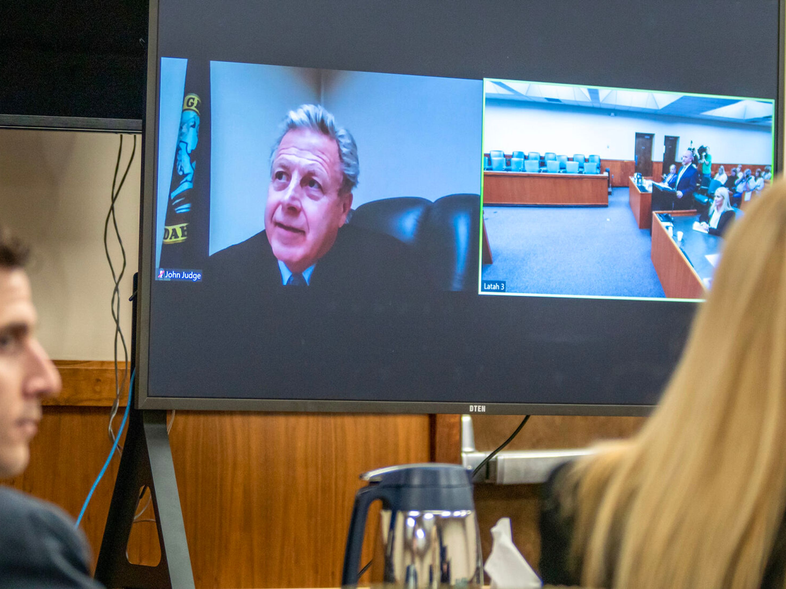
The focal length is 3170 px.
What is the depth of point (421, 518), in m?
4.798
